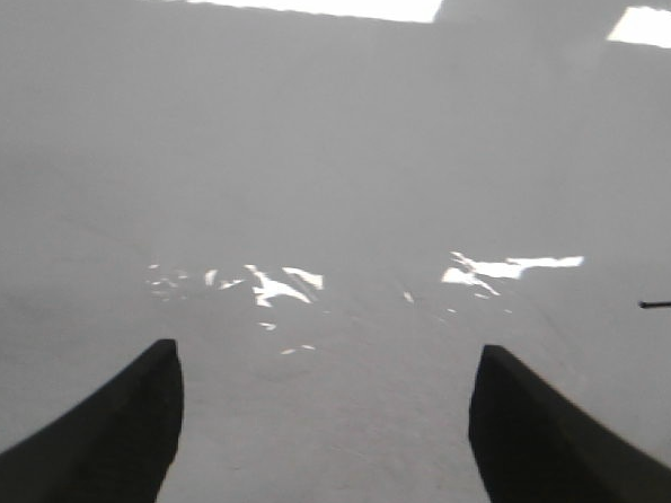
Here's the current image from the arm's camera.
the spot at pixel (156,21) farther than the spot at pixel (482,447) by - 0.10 meters
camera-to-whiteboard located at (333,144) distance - 0.23 meters
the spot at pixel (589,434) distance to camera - 0.08 meters
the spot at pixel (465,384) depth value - 0.26 meters
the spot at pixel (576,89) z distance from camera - 0.28 meters
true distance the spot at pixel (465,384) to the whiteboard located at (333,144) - 0.13 meters
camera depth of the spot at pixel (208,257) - 0.22 meters
